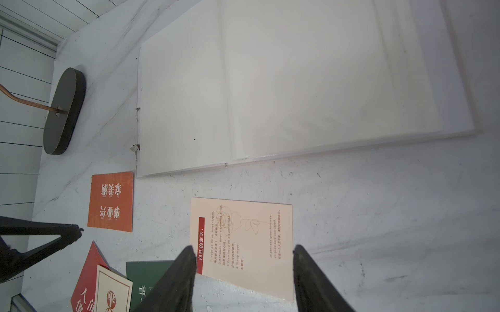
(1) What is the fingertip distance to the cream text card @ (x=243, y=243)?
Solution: 127 mm.
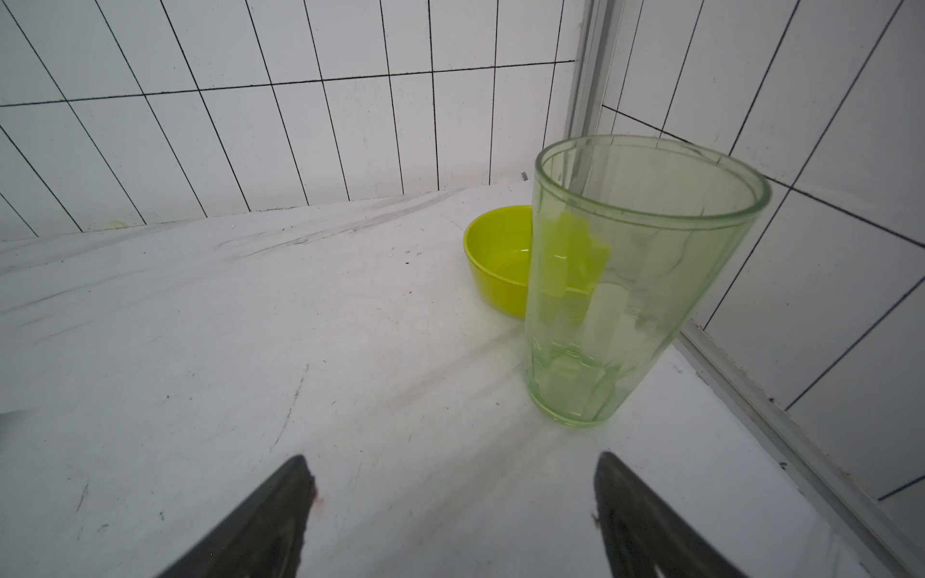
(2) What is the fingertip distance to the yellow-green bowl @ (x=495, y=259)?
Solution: 225 mm.
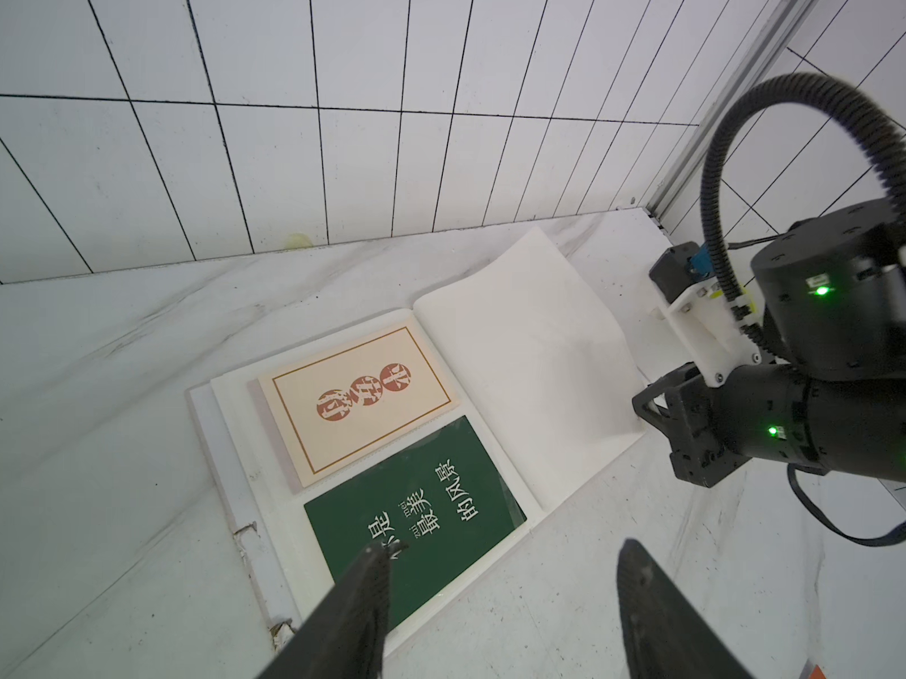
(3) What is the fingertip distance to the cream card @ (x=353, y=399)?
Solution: 264 mm.
